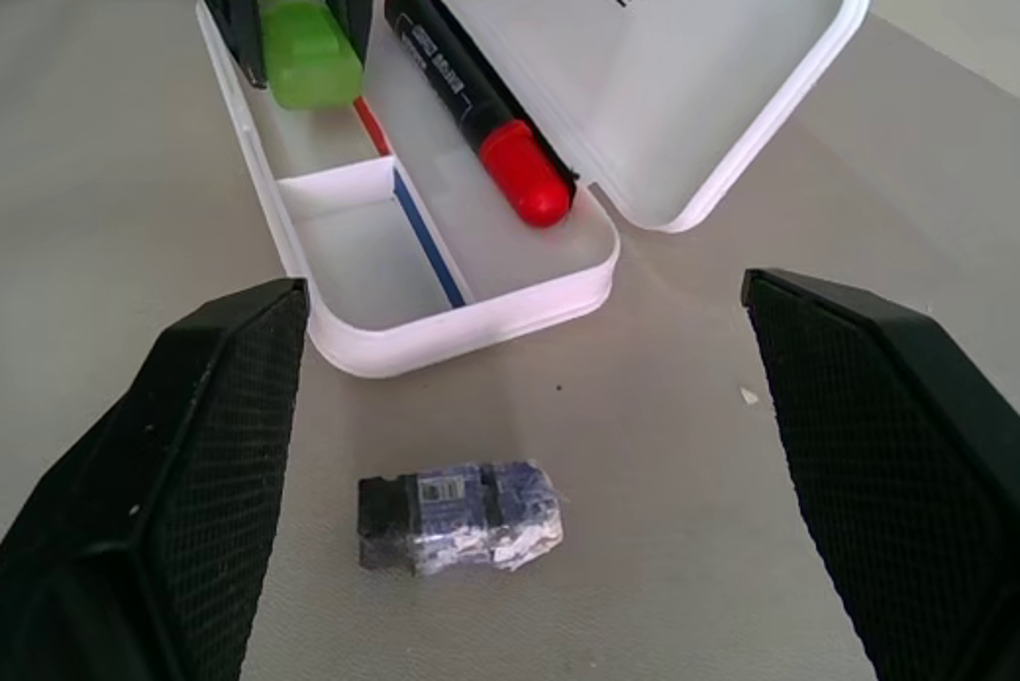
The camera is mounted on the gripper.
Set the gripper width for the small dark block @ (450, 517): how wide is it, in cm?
Around 2.0 cm.

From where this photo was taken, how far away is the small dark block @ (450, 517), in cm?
Around 16.0 cm.

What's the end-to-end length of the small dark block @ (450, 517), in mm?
Around 42 mm.

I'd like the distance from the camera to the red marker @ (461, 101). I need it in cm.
Around 25.3 cm.

